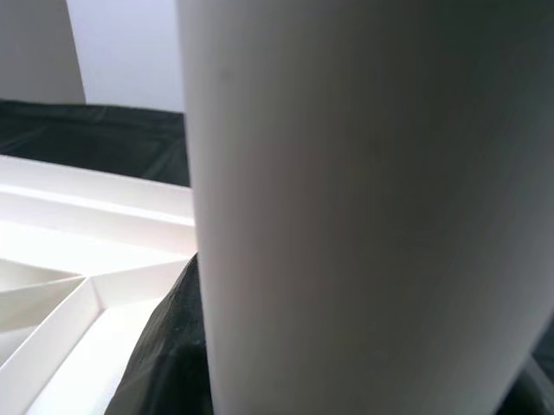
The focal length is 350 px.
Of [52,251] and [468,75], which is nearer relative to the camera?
[468,75]

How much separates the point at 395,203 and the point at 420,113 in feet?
0.040

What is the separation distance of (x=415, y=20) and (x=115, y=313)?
0.835 feet

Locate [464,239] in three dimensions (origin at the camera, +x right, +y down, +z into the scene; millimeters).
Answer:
(27, 5, 50)

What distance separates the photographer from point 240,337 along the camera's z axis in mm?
63

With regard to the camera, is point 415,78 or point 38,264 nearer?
point 415,78

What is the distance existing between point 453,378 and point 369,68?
54 mm

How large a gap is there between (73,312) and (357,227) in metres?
0.233

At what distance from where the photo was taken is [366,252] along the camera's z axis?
51mm

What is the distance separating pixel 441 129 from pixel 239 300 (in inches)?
1.63

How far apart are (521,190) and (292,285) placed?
3.5cm

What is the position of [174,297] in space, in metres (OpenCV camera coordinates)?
(-0.021, 0.020, 0.072)

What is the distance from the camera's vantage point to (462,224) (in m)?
0.049

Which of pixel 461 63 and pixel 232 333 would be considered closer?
pixel 461 63

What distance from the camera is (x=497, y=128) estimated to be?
0.146 feet

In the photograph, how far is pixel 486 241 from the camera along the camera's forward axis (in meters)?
0.050

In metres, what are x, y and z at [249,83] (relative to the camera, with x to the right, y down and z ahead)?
(-0.004, -0.017, 0.048)

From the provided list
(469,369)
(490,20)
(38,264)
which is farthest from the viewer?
(38,264)

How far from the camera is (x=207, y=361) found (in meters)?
0.066

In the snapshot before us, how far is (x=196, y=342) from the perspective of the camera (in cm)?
6.6

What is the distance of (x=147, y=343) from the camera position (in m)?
0.067

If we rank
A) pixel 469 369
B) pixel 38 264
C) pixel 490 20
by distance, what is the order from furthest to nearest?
pixel 38 264
pixel 469 369
pixel 490 20

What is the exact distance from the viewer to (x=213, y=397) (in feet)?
0.222
